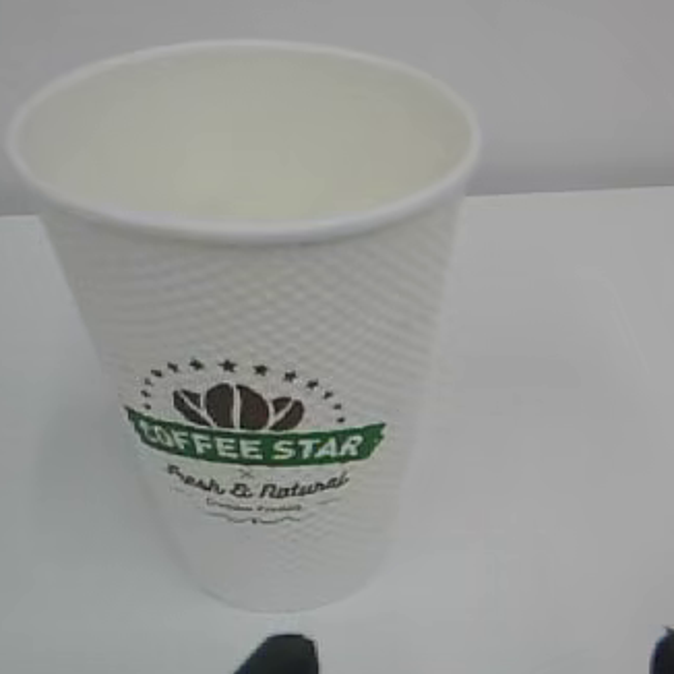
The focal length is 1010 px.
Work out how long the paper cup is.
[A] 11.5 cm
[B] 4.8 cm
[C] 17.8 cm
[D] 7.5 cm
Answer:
[A]
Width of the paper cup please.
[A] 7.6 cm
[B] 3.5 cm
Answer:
[A]
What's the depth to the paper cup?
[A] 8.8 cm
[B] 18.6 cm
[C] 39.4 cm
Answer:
[B]
